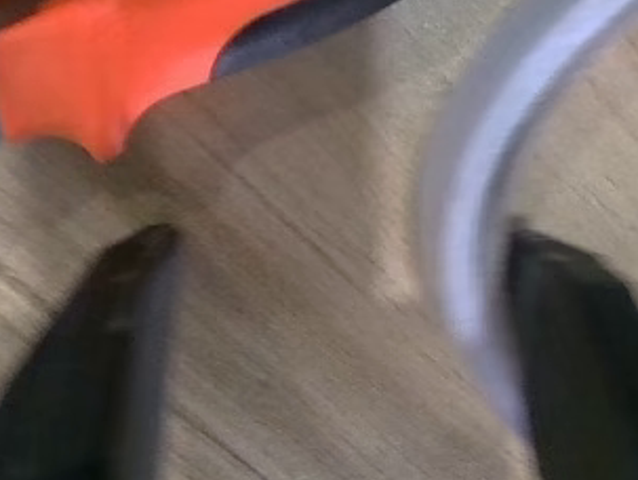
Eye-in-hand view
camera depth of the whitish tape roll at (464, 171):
12 centimetres
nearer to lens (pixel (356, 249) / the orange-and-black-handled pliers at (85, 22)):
the orange-and-black-handled pliers at (85, 22)
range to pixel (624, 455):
9 centimetres
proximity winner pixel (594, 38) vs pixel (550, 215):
pixel (594, 38)
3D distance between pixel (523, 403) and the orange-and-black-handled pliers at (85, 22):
8 centimetres
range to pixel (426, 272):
13 centimetres
